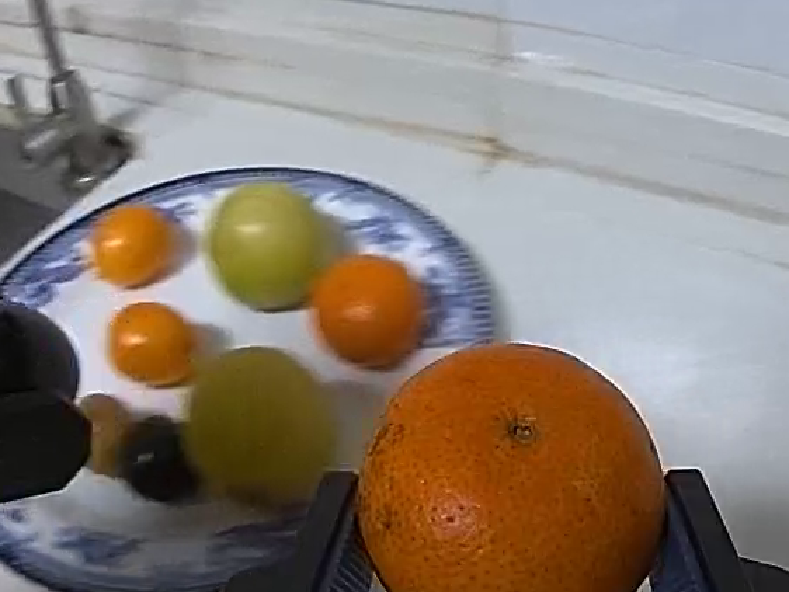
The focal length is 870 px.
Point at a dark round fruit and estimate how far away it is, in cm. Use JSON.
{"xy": [157, 470], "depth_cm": 25.3}
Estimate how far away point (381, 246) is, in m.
0.35
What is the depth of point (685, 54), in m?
0.36
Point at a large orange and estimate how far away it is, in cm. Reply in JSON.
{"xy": [508, 488], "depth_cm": 10.5}
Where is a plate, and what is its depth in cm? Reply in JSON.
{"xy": [87, 539], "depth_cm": 24.4}
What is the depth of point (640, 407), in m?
0.30
